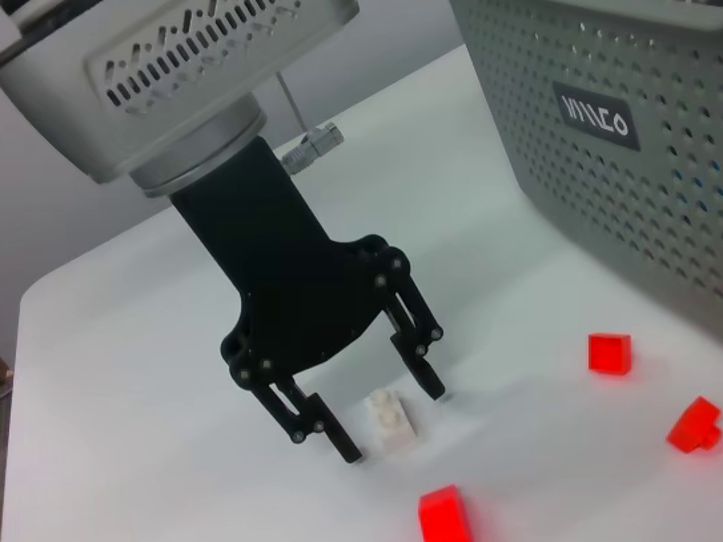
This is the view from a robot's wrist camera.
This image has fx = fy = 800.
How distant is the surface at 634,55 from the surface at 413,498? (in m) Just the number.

0.198

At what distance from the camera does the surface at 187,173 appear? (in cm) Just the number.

26.6

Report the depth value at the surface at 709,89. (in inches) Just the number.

9.8

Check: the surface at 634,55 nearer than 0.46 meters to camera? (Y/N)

Y

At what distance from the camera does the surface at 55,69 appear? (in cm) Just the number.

22.4

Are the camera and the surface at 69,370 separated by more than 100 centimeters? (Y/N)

N

